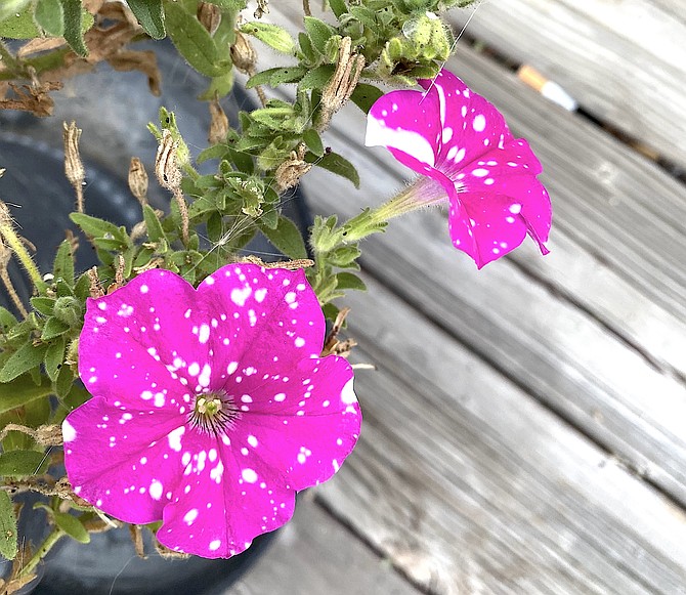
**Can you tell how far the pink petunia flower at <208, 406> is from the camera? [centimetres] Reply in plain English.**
Depth: 28.0 centimetres.

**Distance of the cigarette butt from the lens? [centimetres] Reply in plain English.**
About 46.9 centimetres from the camera.

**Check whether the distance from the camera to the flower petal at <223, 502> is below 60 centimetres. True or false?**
true

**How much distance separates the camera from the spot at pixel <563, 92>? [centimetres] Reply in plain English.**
Roughly 46.7 centimetres from the viewpoint.

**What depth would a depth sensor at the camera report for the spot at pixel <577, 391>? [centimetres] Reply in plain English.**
It's about 45.1 centimetres away.

